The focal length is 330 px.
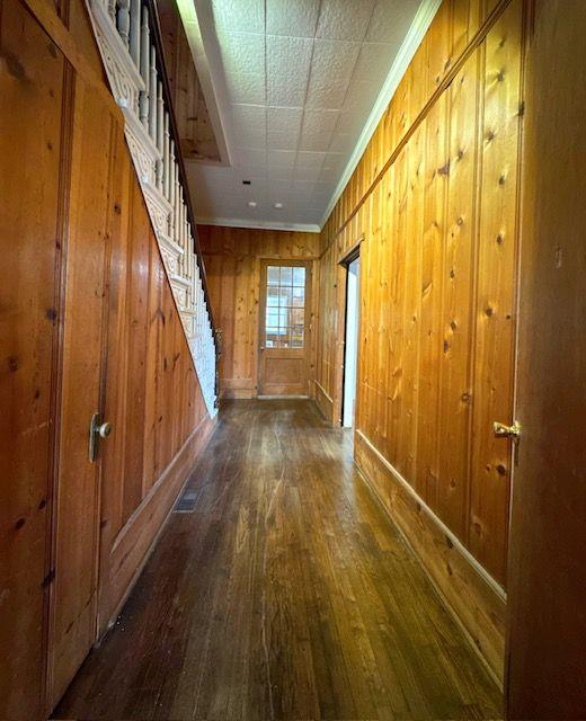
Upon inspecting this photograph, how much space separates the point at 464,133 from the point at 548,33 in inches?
26.7

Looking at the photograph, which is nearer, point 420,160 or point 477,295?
point 477,295

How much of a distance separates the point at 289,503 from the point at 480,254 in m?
1.79

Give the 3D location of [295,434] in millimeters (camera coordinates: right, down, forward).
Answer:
(32, 842, 3723)

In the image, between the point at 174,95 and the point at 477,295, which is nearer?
the point at 477,295

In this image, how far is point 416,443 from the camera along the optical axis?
5.77ft

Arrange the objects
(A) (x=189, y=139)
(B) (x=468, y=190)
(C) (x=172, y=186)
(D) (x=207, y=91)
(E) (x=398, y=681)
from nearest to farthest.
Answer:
(E) (x=398, y=681) → (B) (x=468, y=190) → (C) (x=172, y=186) → (D) (x=207, y=91) → (A) (x=189, y=139)

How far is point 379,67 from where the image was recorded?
2.14m

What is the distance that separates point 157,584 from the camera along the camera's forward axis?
1.43 metres

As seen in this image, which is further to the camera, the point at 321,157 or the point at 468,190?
the point at 321,157

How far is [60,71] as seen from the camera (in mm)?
851

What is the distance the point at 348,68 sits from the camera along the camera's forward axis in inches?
85.0

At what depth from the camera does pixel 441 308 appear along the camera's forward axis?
1542 mm

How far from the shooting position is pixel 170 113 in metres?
1.92

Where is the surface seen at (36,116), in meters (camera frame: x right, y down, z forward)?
(-0.61, -0.58, 0.77)

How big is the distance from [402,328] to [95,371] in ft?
5.38

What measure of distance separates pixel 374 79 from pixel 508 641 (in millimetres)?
3018

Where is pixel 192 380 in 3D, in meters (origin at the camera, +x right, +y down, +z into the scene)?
(-0.81, 0.16, 2.63)

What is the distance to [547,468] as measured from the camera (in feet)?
2.34

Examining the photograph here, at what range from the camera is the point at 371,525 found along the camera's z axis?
6.34ft

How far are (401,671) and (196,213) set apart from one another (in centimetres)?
562

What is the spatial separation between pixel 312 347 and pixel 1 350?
5.18m

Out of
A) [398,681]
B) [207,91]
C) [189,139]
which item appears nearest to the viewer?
[398,681]
